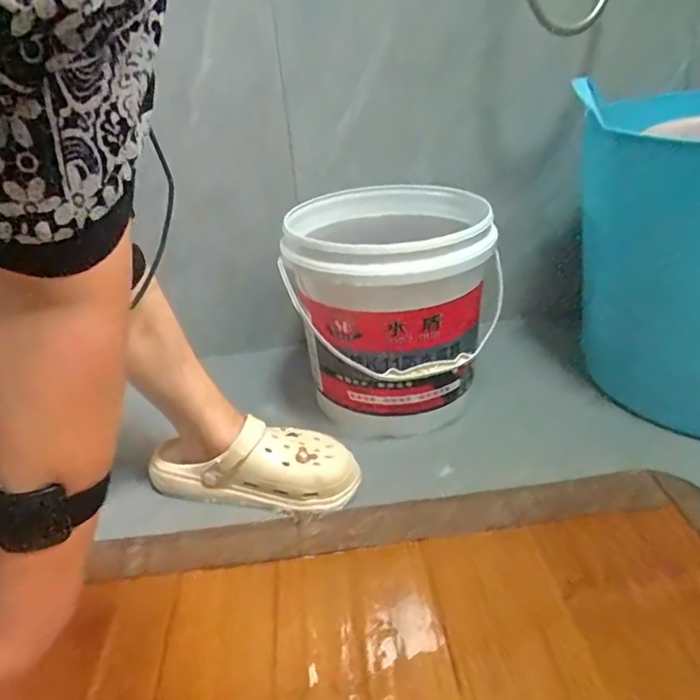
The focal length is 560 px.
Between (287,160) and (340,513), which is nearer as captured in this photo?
(340,513)

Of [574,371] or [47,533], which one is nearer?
[47,533]

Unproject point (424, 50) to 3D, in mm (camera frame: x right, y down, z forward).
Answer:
(97, -387, 718)

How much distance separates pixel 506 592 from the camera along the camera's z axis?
50.6 cm

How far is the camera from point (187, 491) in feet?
2.141

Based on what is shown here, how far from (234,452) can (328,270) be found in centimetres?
23.0

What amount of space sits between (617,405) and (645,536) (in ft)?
0.896

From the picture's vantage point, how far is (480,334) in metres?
0.721

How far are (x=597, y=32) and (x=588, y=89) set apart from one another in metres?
0.219

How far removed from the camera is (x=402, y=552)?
544 mm

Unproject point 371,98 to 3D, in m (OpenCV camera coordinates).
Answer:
(0.029, -0.347, 0.764)

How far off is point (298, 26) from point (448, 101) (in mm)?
219

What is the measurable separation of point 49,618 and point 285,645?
22.7cm

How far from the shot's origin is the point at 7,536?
30.0cm

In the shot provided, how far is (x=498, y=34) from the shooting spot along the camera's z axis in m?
0.696

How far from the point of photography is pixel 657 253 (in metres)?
0.635

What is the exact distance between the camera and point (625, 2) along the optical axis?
2.497 feet

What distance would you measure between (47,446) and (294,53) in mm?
626

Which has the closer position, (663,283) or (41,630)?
(41,630)

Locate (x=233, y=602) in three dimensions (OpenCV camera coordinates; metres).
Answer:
(-0.110, 0.240, 0.527)

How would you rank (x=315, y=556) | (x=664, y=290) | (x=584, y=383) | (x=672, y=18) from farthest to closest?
(x=584, y=383)
(x=672, y=18)
(x=664, y=290)
(x=315, y=556)

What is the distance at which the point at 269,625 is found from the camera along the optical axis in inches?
19.73

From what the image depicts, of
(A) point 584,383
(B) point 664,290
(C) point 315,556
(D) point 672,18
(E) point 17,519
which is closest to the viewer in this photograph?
(E) point 17,519
